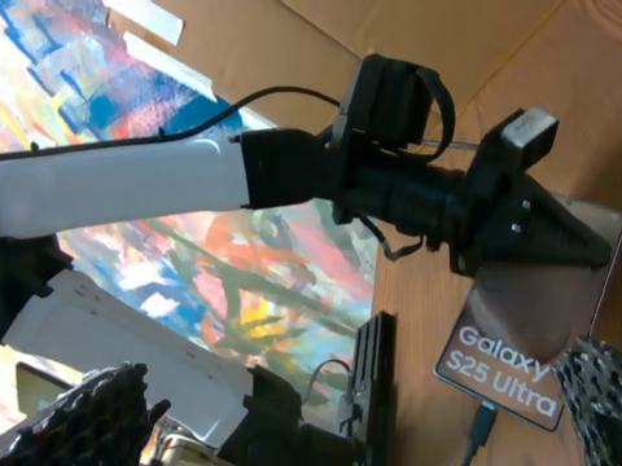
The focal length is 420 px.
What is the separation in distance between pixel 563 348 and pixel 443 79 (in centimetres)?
55.5

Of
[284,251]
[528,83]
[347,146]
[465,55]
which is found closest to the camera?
[347,146]

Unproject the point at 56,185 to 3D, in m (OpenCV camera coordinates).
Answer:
(-0.170, -0.032, 0.291)

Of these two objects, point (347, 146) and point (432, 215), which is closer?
point (432, 215)

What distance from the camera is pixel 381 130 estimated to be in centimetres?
32.3

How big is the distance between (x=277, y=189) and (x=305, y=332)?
3.412 ft

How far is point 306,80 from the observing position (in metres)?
0.75

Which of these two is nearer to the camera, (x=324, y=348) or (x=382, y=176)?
(x=382, y=176)

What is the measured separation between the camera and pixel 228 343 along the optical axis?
1420mm

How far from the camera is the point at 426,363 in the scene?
452 millimetres

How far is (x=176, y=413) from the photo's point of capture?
0.36 meters

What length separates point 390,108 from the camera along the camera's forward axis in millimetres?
321

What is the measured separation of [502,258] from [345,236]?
727 millimetres

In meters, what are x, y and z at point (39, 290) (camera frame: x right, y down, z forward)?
(-0.200, 0.043, 0.322)

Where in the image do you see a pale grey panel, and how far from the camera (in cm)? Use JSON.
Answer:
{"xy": [84, 329], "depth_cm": 33.5}

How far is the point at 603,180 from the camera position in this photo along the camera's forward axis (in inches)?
13.86

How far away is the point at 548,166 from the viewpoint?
429mm

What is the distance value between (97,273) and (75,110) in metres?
0.56
